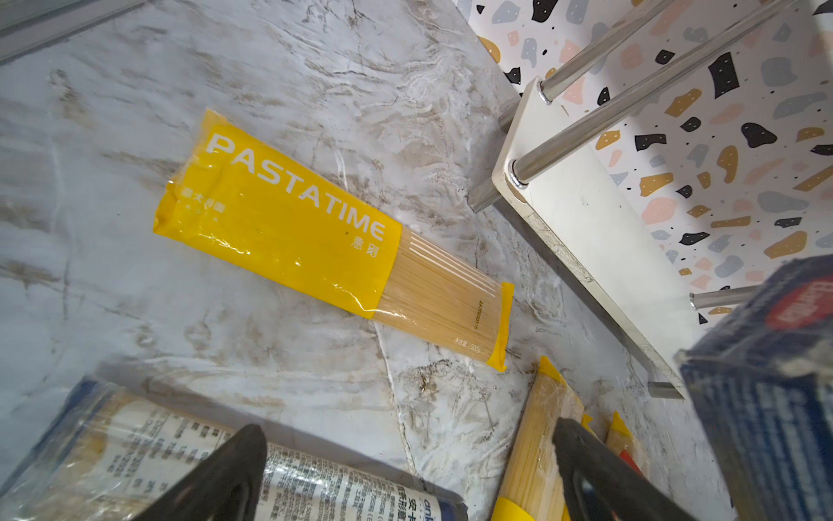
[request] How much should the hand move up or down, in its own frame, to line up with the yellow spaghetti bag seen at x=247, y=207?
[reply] up by 1.5 in
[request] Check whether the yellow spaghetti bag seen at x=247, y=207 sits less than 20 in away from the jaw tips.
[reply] yes
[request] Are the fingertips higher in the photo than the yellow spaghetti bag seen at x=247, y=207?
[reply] no
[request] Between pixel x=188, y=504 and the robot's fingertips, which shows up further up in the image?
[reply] the robot's fingertips
